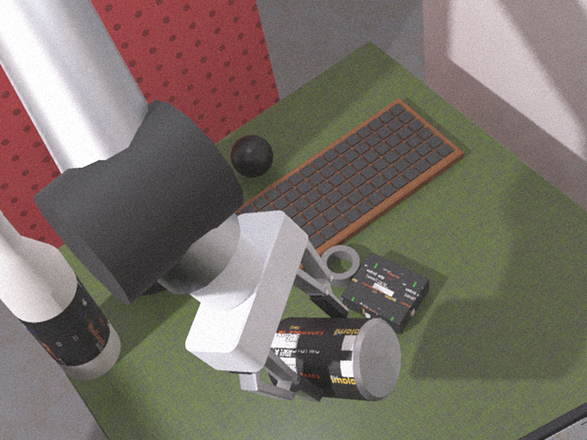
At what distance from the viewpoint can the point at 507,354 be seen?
0.976 m

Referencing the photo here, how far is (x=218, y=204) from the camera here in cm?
63.3

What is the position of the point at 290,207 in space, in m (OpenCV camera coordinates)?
(-0.003, -0.015, 1.112)

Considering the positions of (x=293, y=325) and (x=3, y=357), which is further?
(x=3, y=357)

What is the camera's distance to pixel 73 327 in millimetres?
945

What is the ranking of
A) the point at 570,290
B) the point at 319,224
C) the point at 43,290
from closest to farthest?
1. the point at 43,290
2. the point at 570,290
3. the point at 319,224

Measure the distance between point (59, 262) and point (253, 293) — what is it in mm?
291

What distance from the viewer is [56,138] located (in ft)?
2.043

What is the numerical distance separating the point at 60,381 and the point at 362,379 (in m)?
1.310

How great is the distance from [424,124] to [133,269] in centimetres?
64.5

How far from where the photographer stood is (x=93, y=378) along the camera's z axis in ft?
3.395

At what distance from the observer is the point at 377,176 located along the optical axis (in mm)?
1120

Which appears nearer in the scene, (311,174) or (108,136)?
(108,136)

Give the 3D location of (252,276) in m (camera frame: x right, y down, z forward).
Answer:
(-0.033, 0.045, 0.692)

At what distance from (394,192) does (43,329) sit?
456mm

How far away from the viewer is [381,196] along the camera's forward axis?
110.1cm

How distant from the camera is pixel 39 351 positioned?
77.48 inches

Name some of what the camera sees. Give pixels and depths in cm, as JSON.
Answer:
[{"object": "keyboard", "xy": [359, 177], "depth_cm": 112.3}]
